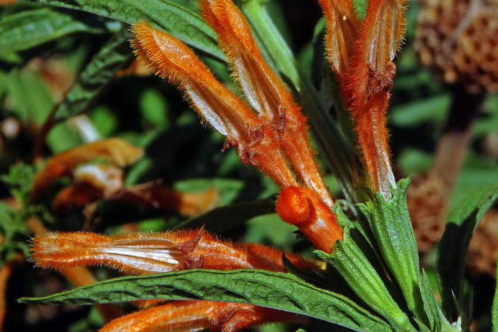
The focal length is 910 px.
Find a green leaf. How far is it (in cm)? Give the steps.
Location: (461, 242)
Edges: (442, 308), (486, 185)
Size in pixels = sqrt((486 - 442)^2 + (308 - 185)^2) = 131 px
True size ≈ 2.0 cm
Depth = focal length * true size / size in pixels = 910 * 2.0 / 131 = 13.9 cm
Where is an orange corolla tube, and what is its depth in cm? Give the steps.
Location: (149, 252)
Edges: (31, 247), (300, 263)
Size in pixels = sqrt((300 - 31)^2 + (263 - 247)^2) = 269 px
True size ≈ 3.7 cm
Depth = focal length * true size / size in pixels = 910 * 3.7 / 269 = 12.5 cm
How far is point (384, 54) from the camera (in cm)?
12.5
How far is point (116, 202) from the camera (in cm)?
18.6
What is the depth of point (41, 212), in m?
0.19
